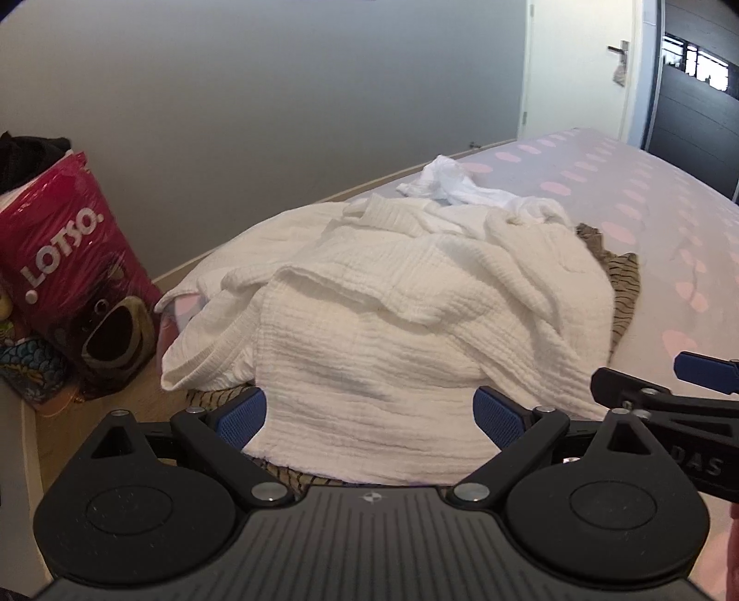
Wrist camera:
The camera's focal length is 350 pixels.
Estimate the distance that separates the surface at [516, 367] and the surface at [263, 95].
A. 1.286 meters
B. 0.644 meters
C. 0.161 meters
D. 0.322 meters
A
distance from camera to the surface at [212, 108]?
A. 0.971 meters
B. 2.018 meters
A
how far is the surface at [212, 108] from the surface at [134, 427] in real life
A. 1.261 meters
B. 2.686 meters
A
